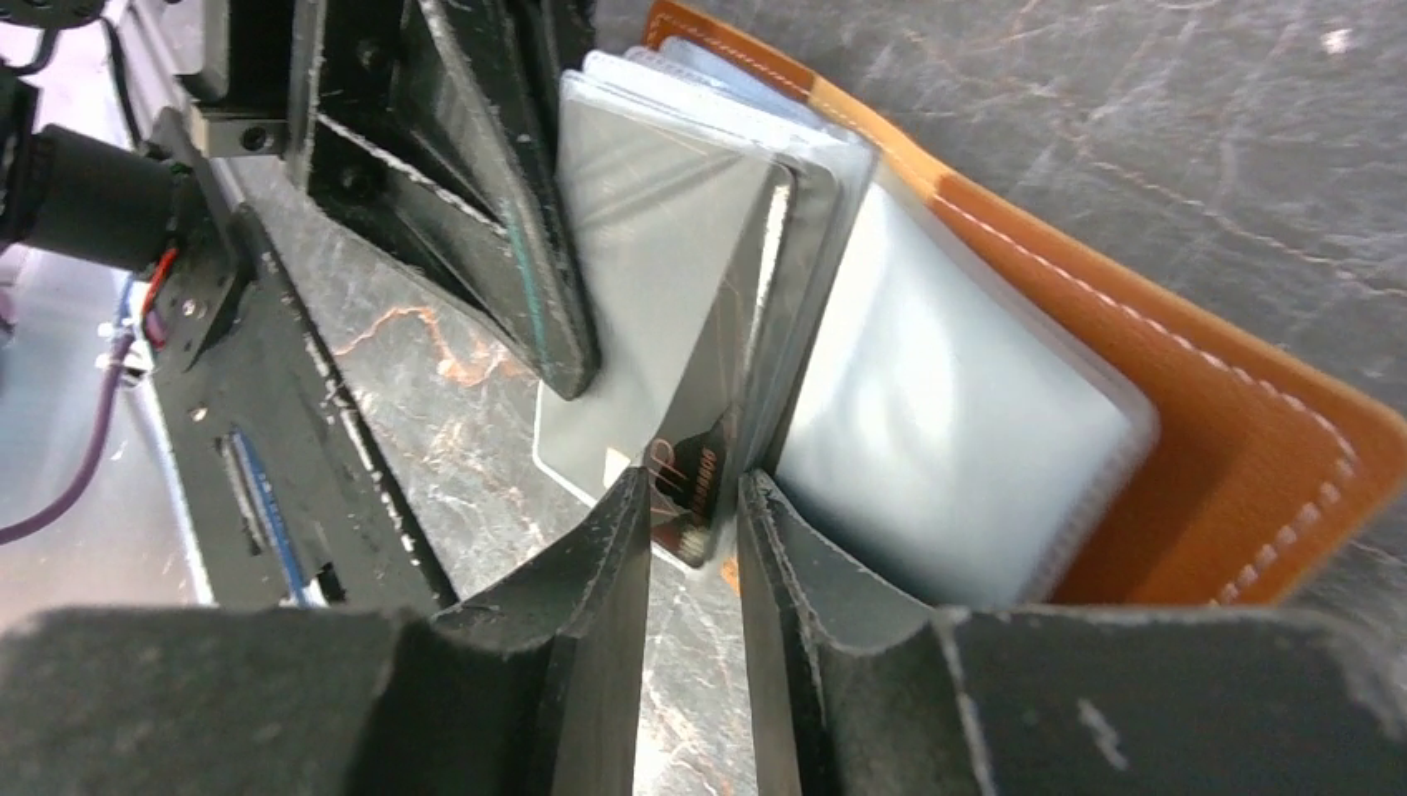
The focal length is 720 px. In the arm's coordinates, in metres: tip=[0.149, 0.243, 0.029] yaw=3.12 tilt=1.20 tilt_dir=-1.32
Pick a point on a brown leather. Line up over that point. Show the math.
Brown leather: at (1276, 465)
Where the gripper would land: (692, 480)
Gap right in the image ≈ 0.095 m
Gap up in the image ≈ -0.004 m
Image right, in the arm's axes = (cos(yaw), sin(yaw)) = (cos(3.12), sin(3.12)) = (-1.000, 0.022)
Image up, in the arm's axes = (-sin(yaw), cos(yaw)) = (-0.022, -1.000)
Move = gap right × image right + gap up × image up = 0.095 × (-1.000, 0.022) + (-0.004) × (-0.022, -1.000) = (-0.095, 0.006) m
Target = tip + move = (0.149, 0.243) + (-0.095, 0.006) = (0.054, 0.249) m
Length of the move = √((-0.095)² + 0.006²) = 0.095 m
Lined up already (within 0.02 m)? 0.095 ≥ 0.02, so no
